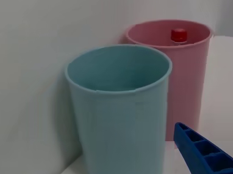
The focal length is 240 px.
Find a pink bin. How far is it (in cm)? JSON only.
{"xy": [193, 69], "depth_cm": 44.2}
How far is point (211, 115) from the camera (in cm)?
56.0
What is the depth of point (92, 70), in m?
0.447
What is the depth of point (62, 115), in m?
0.451
